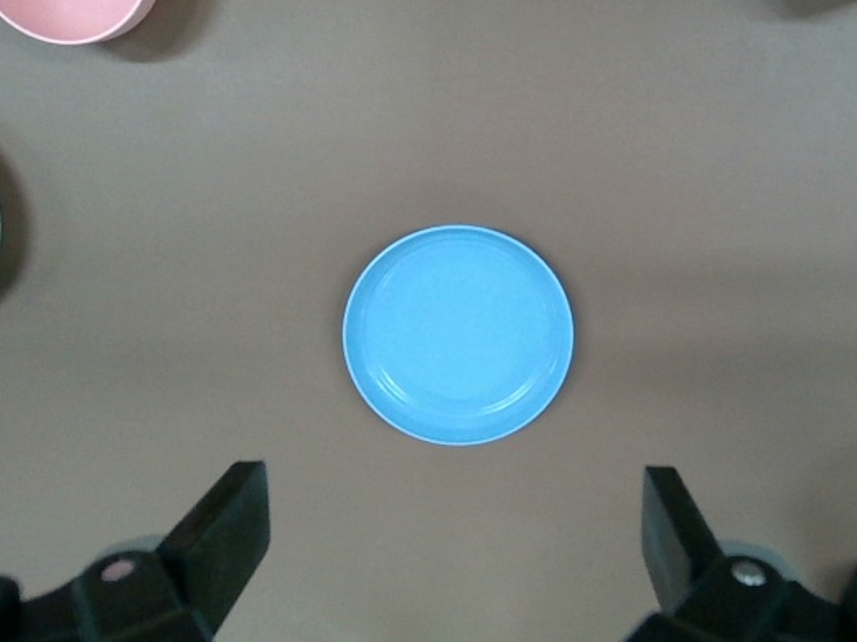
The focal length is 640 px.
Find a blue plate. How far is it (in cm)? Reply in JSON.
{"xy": [457, 330], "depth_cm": 56.8}
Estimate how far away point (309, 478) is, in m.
0.60
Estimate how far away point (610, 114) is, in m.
0.54
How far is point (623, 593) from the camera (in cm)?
62.2
